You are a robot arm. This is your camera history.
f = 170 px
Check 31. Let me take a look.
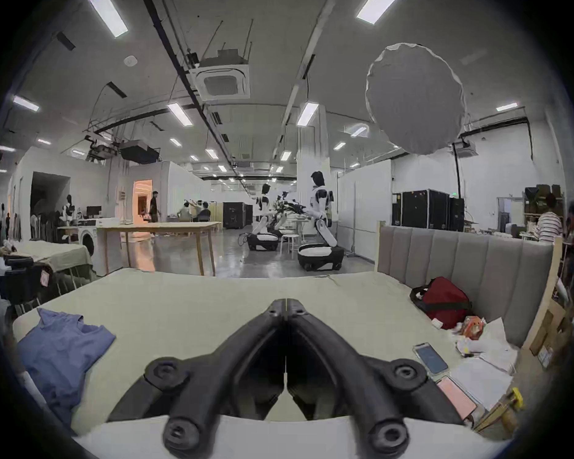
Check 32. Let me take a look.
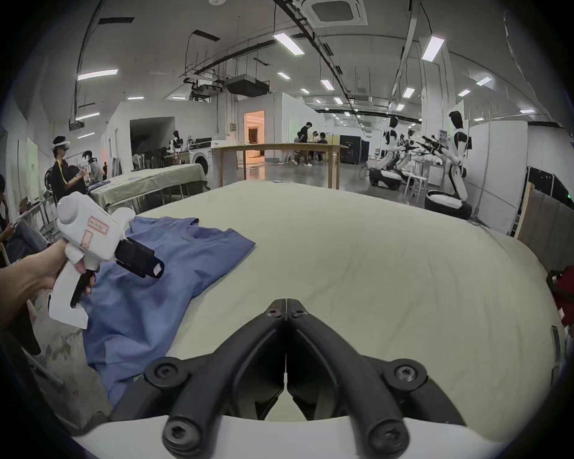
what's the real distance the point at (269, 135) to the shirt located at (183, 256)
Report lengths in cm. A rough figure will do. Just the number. 737
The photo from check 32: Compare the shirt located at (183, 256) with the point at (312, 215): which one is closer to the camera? shirt located at (183, 256)
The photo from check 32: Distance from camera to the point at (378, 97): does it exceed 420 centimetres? yes
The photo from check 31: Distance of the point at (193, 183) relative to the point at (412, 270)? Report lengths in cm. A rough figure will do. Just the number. 872
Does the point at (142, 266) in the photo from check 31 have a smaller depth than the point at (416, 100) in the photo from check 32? yes
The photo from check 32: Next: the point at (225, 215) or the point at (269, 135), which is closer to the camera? point at (225, 215)
